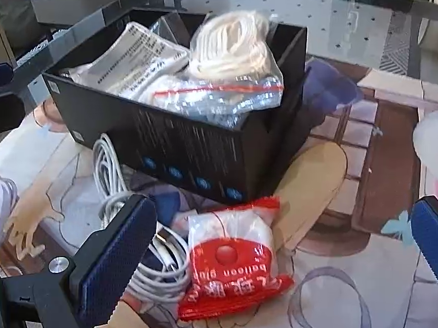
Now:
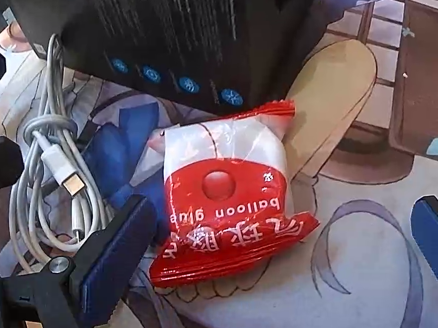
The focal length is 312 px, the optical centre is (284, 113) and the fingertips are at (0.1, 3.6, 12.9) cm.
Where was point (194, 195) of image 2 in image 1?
[209, 261]
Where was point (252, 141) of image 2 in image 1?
[249, 227]
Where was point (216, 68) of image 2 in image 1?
[223, 175]
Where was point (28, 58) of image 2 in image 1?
[65, 140]
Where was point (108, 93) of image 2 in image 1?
[139, 181]
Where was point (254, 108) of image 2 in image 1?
[251, 201]
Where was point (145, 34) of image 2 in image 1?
[172, 147]
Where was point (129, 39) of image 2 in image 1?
[159, 149]
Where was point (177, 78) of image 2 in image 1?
[195, 178]
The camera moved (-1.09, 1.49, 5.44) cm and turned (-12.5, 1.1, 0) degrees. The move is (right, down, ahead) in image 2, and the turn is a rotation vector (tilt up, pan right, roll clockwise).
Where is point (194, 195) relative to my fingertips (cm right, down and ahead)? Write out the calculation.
Same point in image 1: (209, 261)
Lens distortion: too large to triangulate
Depth ≈ 9.9 cm
Right of the camera ≈ -3.0 cm
Down from the camera ≈ 2.8 cm
From the fingertips = (right, down, depth) − fingertips = (-3.0, 2.8, 9.9) − (0.1, 3.6, 12.9) = (-3.1, -0.8, -3.0) cm
Between the fingers? maybe
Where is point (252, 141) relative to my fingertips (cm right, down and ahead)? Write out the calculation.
Same point in image 1: (249, 227)
Lens distortion: too large to triangulate
Depth ≈ 11.4 cm
Right of the camera = (x − centre x) × depth / focal length = (252 − 284) × 11.4 / 312 = -1.2 cm
Down from the camera = (y − centre y) × depth / focal length = (141 − 113) × 11.4 / 312 = 1.0 cm
From the fingertips = (right, down, depth) − fingertips = (-1.2, 1.0, 11.4) − (0.1, 3.6, 12.9) = (-1.3, -2.6, -1.5) cm
Between the fingers? no
